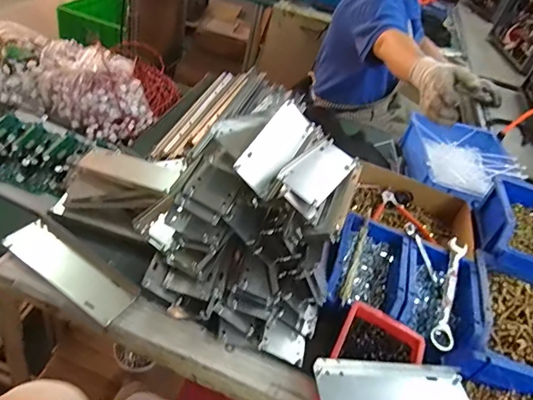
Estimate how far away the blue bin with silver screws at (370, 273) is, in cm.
62.4
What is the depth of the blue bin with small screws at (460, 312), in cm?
59.5
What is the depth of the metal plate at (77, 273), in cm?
55.8
